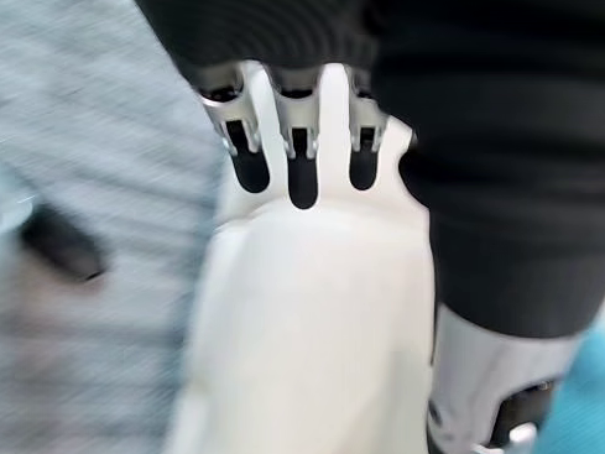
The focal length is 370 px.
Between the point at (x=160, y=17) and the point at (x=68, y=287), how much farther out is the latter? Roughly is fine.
44 cm farther.
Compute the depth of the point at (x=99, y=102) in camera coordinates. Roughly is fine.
57 cm or so.
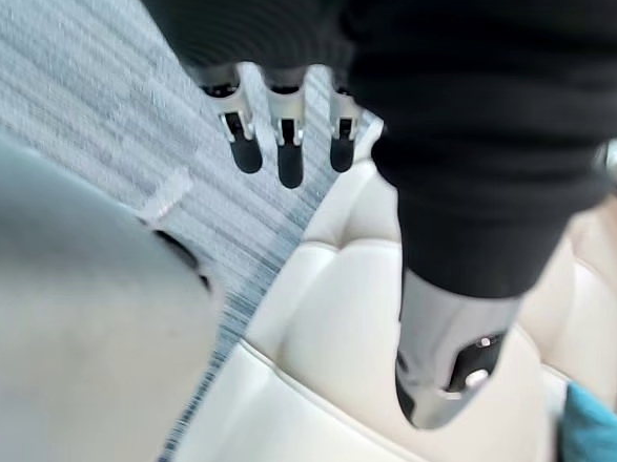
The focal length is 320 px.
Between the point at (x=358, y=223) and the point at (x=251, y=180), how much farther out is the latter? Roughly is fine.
23 cm farther.
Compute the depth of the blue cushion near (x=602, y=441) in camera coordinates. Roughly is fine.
38 cm or so.
